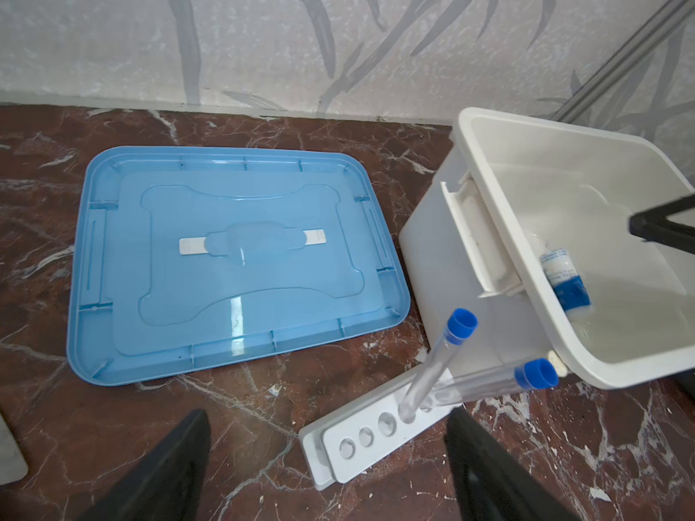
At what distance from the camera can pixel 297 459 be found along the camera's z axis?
0.860ft

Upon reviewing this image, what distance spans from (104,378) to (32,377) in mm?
54

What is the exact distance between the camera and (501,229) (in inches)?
9.04

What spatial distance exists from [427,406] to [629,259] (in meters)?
0.358

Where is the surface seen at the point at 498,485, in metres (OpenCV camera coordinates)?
(0.033, 0.047, 0.068)

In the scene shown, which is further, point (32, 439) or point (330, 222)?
point (330, 222)

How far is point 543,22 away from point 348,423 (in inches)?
26.03

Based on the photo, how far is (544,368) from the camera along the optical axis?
191 mm

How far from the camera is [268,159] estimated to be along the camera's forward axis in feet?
1.285

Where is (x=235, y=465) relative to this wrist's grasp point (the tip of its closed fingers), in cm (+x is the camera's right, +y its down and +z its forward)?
(-8.9, 11.3, 15.0)

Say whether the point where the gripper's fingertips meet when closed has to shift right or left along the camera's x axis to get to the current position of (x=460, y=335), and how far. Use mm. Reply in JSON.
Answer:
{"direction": "right", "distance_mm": 77}

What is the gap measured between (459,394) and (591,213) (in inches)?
14.89

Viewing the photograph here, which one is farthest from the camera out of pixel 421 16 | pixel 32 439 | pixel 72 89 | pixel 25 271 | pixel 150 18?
pixel 421 16

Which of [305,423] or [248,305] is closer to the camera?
[305,423]

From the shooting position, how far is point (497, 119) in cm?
29.4

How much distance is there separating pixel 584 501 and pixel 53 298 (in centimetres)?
57.8

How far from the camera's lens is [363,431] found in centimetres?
25.1

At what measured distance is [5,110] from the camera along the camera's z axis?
305mm

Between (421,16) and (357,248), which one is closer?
(357,248)

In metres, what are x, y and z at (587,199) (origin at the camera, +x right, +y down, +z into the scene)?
(0.346, -0.083, 0.450)

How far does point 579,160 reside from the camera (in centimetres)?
39.0

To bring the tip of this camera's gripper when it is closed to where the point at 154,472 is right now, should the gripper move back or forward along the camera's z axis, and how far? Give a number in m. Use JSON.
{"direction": "back", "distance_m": 0.028}

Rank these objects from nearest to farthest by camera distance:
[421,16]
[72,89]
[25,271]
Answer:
[25,271], [72,89], [421,16]

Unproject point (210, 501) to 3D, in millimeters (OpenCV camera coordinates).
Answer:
(-111, 181, 228)

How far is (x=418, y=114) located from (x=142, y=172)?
499mm

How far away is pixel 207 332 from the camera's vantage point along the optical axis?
275 mm

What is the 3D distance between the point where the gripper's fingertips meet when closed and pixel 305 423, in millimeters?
208
